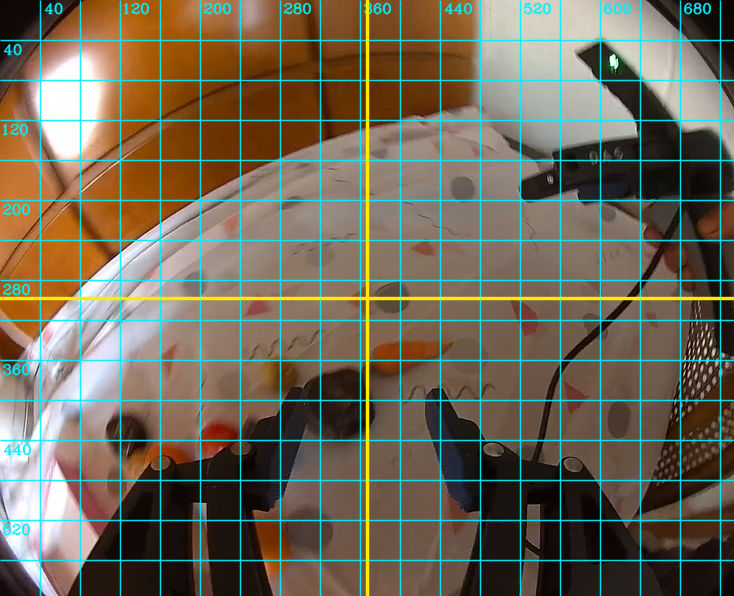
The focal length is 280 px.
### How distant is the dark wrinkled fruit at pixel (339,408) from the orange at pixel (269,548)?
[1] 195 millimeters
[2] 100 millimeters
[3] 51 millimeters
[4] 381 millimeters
[2]

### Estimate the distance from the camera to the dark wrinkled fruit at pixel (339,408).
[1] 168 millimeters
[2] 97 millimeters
[1]

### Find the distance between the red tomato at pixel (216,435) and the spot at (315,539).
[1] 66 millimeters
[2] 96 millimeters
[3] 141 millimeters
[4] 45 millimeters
[2]

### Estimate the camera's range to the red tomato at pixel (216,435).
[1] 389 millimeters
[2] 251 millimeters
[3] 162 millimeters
[3]

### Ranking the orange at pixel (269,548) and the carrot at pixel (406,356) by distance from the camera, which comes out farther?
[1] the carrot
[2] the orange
[1]

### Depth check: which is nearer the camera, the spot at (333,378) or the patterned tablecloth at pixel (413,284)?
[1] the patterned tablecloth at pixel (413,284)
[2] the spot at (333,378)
[2]

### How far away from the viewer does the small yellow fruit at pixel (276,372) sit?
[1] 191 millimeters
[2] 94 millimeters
[1]

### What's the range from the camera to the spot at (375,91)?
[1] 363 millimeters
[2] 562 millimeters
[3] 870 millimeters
[1]

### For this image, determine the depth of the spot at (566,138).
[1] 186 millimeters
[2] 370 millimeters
[2]

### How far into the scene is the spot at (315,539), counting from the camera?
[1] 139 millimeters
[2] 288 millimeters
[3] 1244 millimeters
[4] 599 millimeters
[1]

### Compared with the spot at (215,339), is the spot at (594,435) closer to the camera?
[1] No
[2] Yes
[2]

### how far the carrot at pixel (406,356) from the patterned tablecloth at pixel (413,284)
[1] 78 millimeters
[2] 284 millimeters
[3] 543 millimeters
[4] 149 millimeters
[1]

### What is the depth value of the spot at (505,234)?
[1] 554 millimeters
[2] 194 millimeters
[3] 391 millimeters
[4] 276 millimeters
[4]

